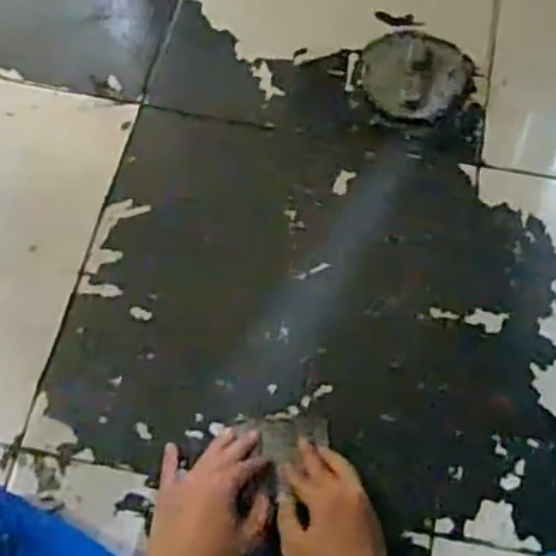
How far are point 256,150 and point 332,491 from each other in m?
0.406

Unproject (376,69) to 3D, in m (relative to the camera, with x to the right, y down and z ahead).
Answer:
(0.121, -0.258, 0.948)

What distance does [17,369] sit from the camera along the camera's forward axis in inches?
33.04

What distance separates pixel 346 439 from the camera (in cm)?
78.4

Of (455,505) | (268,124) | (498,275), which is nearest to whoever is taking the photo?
(455,505)

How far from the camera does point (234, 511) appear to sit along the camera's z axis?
707 mm

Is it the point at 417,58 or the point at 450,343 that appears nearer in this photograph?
the point at 450,343

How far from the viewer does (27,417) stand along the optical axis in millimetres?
820

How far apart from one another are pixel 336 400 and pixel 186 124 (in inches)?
14.78

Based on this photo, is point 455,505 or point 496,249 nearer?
point 455,505

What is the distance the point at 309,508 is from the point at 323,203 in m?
0.339

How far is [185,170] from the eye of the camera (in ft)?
3.015

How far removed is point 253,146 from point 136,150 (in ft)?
0.450

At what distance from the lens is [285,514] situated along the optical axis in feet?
2.334

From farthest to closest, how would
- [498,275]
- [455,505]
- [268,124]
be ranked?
[268,124], [498,275], [455,505]

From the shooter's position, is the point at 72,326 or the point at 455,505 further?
the point at 72,326

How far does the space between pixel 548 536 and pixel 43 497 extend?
1.568 ft

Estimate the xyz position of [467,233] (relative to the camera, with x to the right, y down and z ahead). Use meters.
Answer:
(0.213, -0.050, 0.867)

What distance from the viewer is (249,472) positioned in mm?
749

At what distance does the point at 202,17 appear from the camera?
3.316ft

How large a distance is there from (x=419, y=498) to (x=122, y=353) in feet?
1.094

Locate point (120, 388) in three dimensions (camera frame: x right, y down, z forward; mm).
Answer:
(-158, 110, 819)

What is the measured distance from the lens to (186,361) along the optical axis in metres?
0.829
